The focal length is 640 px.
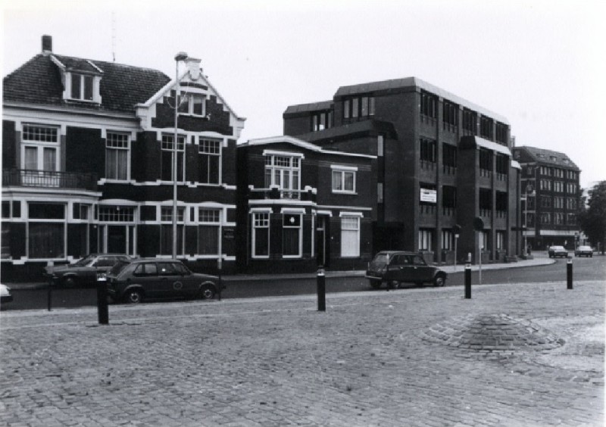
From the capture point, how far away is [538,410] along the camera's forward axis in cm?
670

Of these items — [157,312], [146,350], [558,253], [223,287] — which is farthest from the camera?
[558,253]

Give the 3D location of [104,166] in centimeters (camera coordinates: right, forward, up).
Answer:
(-997, 3203, 234)

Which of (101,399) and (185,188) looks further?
(185,188)

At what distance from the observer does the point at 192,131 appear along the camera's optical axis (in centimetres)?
3406

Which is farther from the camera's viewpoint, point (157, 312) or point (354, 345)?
point (157, 312)

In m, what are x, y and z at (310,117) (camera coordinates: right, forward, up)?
(0.73, 64.44, 9.70)

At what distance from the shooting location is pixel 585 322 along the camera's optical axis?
45.2 feet

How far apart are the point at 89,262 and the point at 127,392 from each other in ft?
63.9

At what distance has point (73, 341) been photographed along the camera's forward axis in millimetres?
11094

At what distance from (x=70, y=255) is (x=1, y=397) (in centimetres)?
2407

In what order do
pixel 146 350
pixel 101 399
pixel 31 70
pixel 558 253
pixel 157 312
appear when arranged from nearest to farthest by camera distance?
pixel 101 399, pixel 146 350, pixel 157 312, pixel 31 70, pixel 558 253

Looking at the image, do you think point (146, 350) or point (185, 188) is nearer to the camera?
point (146, 350)

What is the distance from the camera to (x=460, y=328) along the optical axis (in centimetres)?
1130

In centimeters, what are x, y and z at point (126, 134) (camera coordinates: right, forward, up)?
(-912, 3281, 408)

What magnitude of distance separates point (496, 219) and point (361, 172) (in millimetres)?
24708

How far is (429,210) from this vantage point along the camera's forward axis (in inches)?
2080

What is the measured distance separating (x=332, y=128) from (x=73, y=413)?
46449 mm

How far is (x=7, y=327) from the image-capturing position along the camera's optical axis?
1308 centimetres

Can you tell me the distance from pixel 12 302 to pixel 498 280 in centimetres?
2355

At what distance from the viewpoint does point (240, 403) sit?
7.00m

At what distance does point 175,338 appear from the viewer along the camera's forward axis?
11.5m

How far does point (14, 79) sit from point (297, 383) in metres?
27.4
